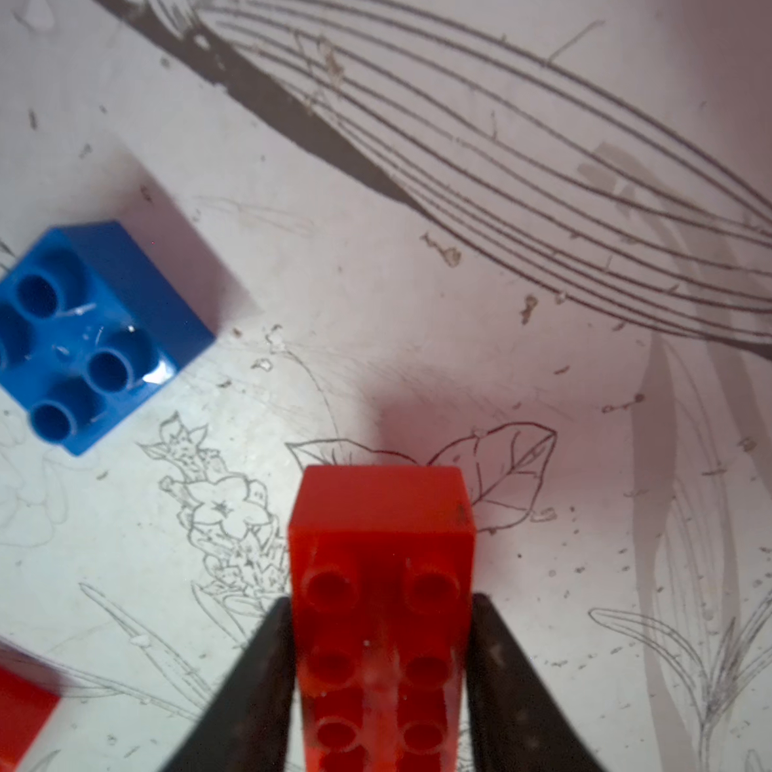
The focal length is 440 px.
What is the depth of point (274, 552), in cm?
12.2
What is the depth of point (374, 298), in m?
0.098
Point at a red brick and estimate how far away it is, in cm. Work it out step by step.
Pixel: (379, 598)
Edges: (293, 618), (470, 618)
Span in pixels = 470 - 293 = 177 px
Physical span: about 3.2 cm
Depth = focal length * physical span / span in pixels = 440 * 3.2 / 177 = 8.0 cm
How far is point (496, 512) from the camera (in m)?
0.116
